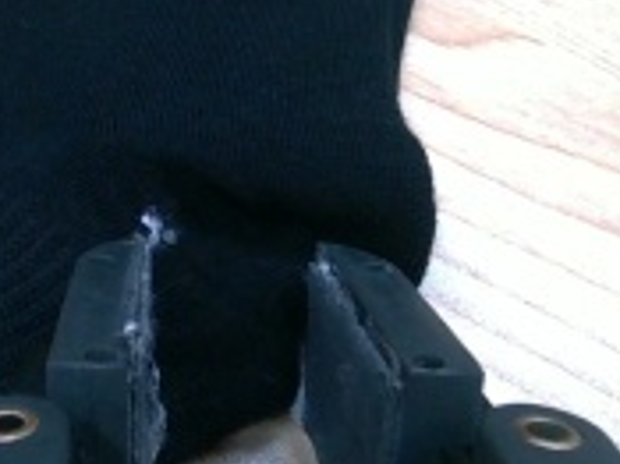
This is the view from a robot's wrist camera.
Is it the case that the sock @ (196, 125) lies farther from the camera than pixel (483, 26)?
no
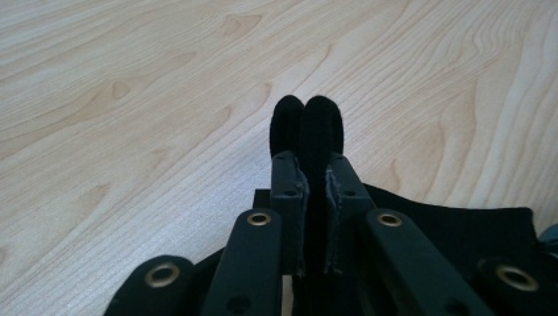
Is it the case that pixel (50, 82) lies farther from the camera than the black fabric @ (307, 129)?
yes
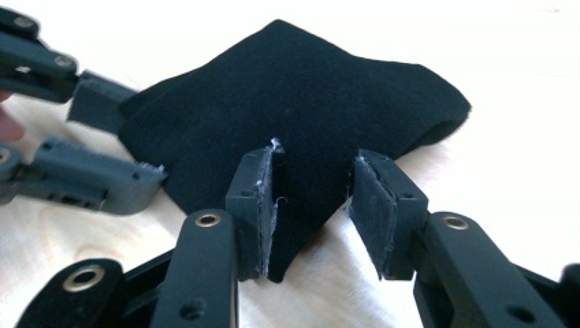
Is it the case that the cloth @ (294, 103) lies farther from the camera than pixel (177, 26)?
no
